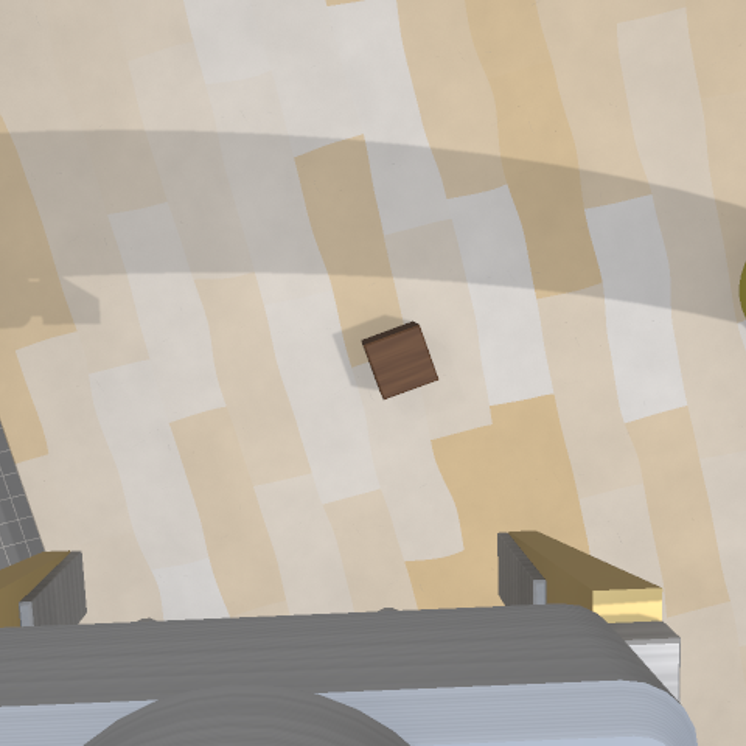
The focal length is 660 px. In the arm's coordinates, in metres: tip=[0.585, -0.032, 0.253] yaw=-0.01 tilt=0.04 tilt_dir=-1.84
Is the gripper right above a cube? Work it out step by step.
Cube: at (400, 359)
Going straight down, the gripper lands at: (318, 369)
Gap right in the image ~ 0.055 m
Gap up in the image ~ 0.009 m
Image right, in the arm's axes = (cos(yaw), sin(yaw)) = (cos(-0.01), sin(-0.01)) = (1.000, -0.010)
Image up, in the arm's axes = (-sin(yaw), cos(yaw)) = (0.010, 1.000)
Move = gap right * image right + gap up * image up = 0.055 * (1.000, -0.010) + 0.009 * (0.010, 1.000) = (0.055, 0.008) m
Goal = tip + move = (0.585, -0.032) + (0.055, 0.008) = (0.640, -0.024) m
Distance to move = sqrt(0.055**2 + 0.008**2) = 0.056 m
Lined up (within 0.02 m)? 0.056 >= 0.02, so no
